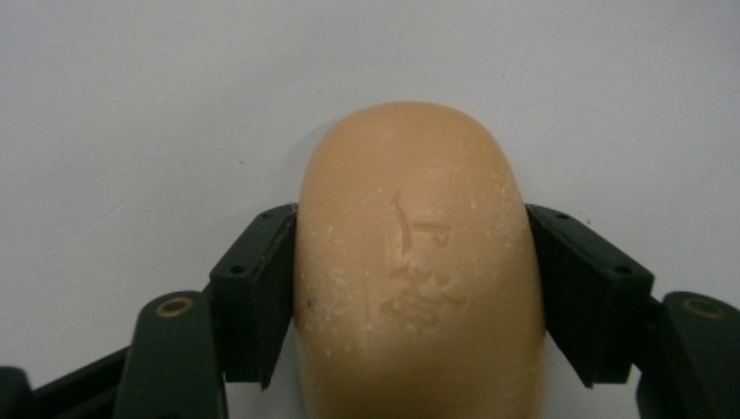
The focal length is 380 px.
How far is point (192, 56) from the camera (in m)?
0.132
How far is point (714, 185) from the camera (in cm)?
11.8
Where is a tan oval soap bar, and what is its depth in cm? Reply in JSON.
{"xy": [419, 322], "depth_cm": 6.7}
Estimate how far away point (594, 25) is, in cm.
13.8
